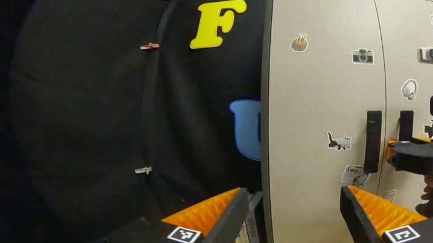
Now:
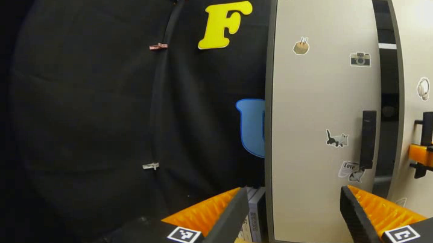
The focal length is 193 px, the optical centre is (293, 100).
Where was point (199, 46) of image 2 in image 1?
[192, 45]
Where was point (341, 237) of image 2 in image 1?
[342, 241]
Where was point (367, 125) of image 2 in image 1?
[372, 126]
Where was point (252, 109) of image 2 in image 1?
[246, 110]
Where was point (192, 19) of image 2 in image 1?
[184, 18]
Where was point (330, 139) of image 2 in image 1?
[331, 142]
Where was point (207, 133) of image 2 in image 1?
[200, 135]
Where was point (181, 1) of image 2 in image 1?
[173, 0]
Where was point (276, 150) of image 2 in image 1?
[273, 152]
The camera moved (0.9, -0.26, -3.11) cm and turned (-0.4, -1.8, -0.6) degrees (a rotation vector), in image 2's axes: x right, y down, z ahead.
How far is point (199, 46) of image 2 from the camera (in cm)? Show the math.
Match in image 1: (192, 45)
Lens distortion: too large to triangulate
Depth by eye ≈ 87.4 cm
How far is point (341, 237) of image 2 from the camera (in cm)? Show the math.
Match in image 1: (342, 241)
Lens distortion: too large to triangulate
Depth by eye ≈ 42.1 cm
